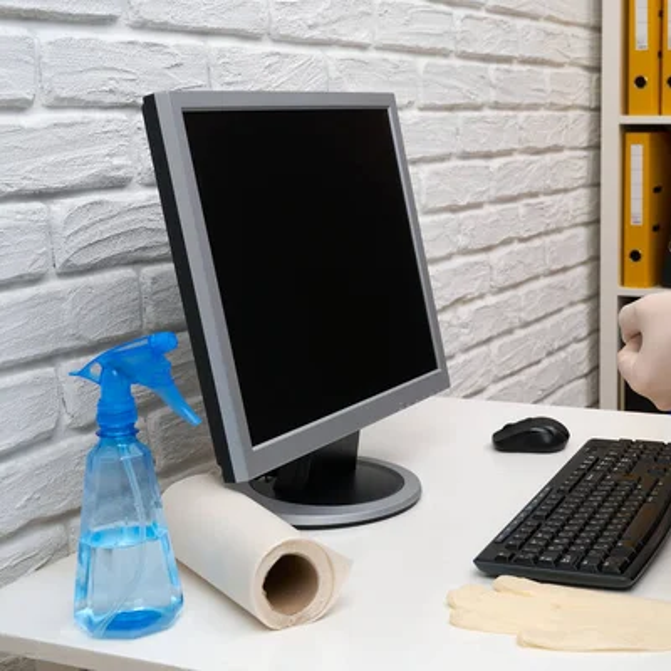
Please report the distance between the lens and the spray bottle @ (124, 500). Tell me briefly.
Estimated at 4.5 feet.
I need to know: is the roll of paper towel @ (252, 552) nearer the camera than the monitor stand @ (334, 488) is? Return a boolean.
true
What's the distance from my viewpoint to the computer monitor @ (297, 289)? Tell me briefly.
Estimated at 5.1 feet.
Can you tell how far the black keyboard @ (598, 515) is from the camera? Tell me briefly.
Looks like 5.1 feet.
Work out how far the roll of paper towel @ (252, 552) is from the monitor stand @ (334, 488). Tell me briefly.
Around 0.9 feet, point to point.
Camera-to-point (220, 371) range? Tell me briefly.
Close to 4.7 feet.
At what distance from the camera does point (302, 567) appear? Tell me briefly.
Estimated at 4.6 feet.
